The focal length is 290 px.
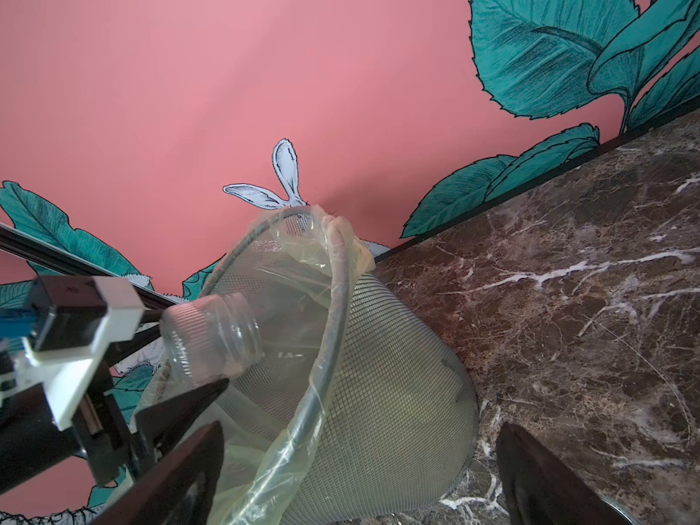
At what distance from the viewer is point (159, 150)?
1.632ft

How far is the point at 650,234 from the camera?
0.325 metres

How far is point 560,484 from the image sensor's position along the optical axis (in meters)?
0.066

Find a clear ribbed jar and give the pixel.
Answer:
(212, 335)

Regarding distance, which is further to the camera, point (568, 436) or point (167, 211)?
point (167, 211)

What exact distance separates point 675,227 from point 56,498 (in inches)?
41.77

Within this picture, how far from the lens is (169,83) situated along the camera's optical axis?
0.423m

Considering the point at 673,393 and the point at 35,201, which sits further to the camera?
the point at 35,201

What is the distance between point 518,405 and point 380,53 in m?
0.435

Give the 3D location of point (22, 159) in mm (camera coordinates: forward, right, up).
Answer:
(520, -561, 165)

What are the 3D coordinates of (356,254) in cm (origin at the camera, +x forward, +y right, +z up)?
(21.6, 0.5, 0.5)

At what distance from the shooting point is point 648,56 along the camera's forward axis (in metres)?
0.357

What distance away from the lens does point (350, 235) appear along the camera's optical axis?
0.727 feet

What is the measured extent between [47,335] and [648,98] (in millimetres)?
654

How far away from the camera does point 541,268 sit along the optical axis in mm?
386

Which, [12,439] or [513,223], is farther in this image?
[513,223]

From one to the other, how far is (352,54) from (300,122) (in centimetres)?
11.6

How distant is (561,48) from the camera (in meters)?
0.359
